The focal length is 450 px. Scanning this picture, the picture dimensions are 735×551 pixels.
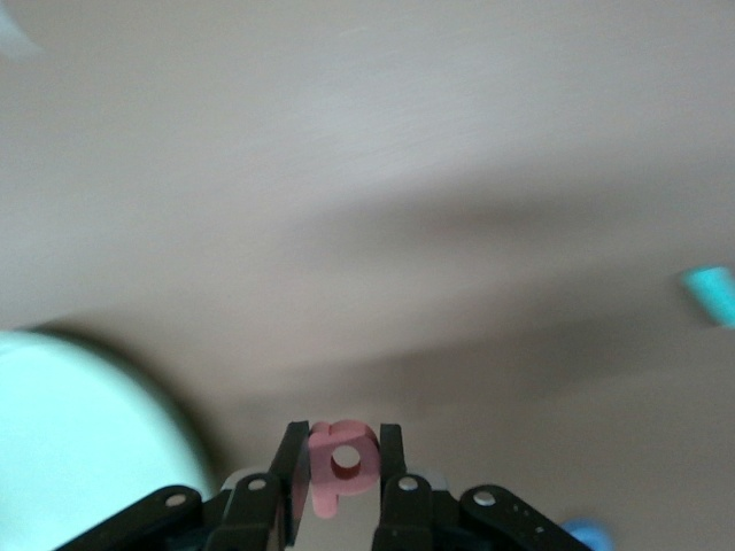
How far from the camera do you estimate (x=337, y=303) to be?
0.22 m

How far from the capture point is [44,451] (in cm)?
26.1

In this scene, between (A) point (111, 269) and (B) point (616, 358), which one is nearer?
(B) point (616, 358)

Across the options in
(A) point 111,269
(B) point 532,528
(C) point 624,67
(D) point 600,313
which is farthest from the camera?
(A) point 111,269

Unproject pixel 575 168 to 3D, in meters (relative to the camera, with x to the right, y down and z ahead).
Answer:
(0.087, -0.048, 0.188)

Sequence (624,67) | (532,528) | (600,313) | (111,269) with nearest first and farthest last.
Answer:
1. (532,528)
2. (624,67)
3. (600,313)
4. (111,269)

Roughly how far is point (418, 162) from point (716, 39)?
12.1cm

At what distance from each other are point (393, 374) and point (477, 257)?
0.07 meters

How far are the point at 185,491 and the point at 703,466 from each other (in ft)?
0.76

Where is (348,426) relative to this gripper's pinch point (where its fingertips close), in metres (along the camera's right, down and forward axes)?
(0.002, -0.008, 0.000)

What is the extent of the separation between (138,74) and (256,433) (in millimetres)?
190

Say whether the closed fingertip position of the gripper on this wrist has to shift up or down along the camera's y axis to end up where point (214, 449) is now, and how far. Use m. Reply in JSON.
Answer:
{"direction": "down", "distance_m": 0.033}

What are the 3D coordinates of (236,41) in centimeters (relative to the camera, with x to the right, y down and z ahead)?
(-6.0, -10.6, 19.7)

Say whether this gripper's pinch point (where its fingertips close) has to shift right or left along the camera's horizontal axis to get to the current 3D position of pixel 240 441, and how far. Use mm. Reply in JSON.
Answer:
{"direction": "left", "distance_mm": 62}

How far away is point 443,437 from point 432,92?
6.53 inches

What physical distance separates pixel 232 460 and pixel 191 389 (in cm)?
4.7

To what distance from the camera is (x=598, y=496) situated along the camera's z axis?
0.22 metres

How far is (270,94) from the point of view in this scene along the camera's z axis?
0.655ft

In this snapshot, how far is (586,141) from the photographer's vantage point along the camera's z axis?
0.18 metres

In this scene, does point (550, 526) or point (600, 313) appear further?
point (600, 313)

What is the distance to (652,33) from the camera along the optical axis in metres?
0.17

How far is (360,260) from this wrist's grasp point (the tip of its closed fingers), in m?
0.09

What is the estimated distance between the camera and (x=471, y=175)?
195 mm

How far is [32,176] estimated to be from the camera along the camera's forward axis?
0.23 meters

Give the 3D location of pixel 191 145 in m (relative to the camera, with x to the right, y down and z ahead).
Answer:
(-0.086, -0.065, 0.211)

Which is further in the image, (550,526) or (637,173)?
(637,173)

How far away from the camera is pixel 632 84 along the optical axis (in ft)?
0.58
